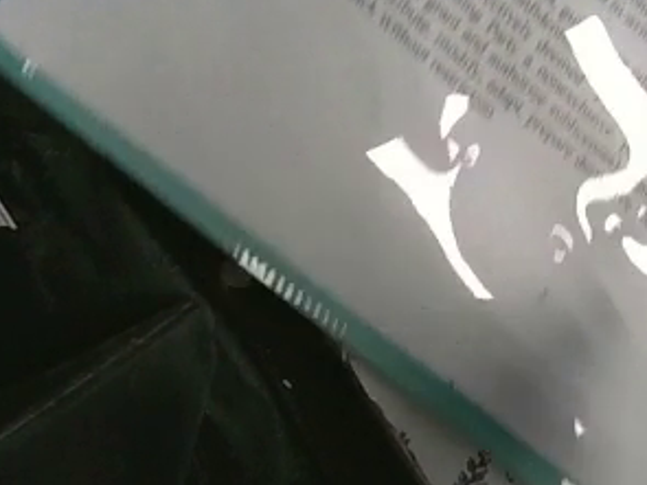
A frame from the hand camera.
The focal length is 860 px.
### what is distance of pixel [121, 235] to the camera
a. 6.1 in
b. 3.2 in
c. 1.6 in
a. 6.1 in

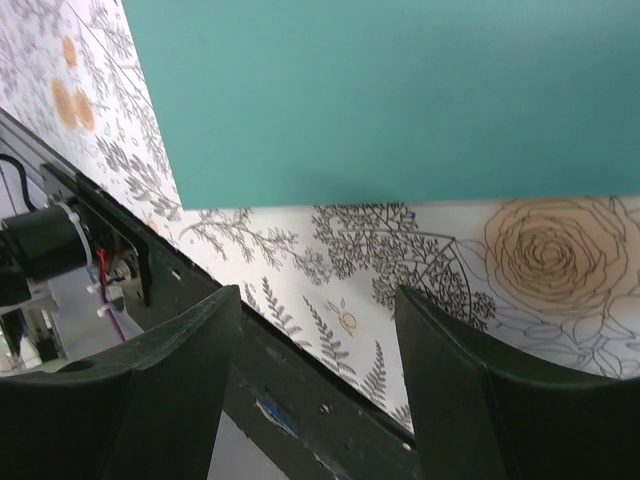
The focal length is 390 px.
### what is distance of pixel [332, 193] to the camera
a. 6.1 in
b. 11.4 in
a. 6.1 in

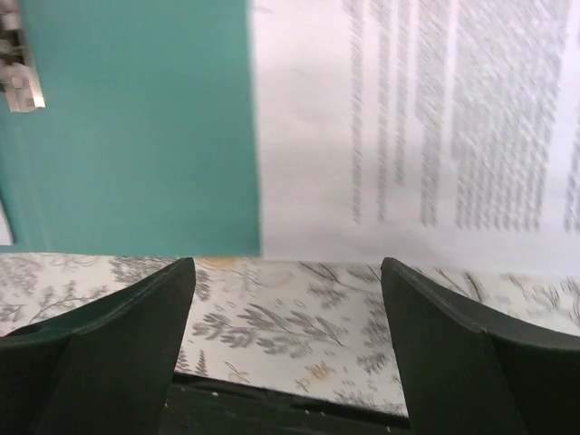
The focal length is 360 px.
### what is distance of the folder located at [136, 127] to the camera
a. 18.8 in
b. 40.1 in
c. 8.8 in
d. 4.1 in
c. 8.8 in

